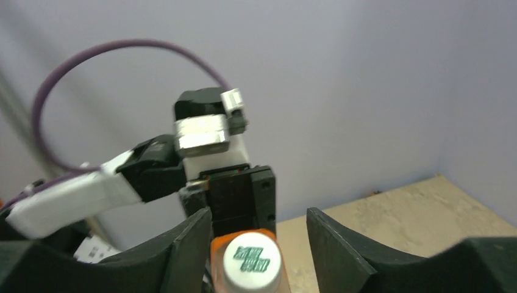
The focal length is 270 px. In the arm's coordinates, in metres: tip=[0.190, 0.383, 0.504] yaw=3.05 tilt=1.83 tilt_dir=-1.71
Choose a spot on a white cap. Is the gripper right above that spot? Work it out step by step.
White cap: at (252, 259)
Spot straight below the gripper: below the picture
Error right in the picture ~ -0.006 m
Error up in the picture ~ -0.021 m, ignoring height (the point only appears above the landing spot because of the viewpoint)
Picture right, in the arm's axes = (cos(yaw), sin(yaw)) = (cos(3.05), sin(3.05)) = (-0.996, 0.091)
Picture up, in the arm's axes = (-sin(yaw), cos(yaw)) = (-0.091, -0.996)
Move = error right * picture right + error up * picture up = -0.006 * (-0.996, 0.091) + (-0.021) * (-0.091, -0.996) = (0.008, 0.020) m
New position = tip + move = (0.190, 0.383) + (0.008, 0.020) = (0.198, 0.403) m
Distance to move = sqrt(0.008**2 + 0.020**2) = 0.022 m
Lined up (within 0.02 m)? 0.022 >= 0.02, so no
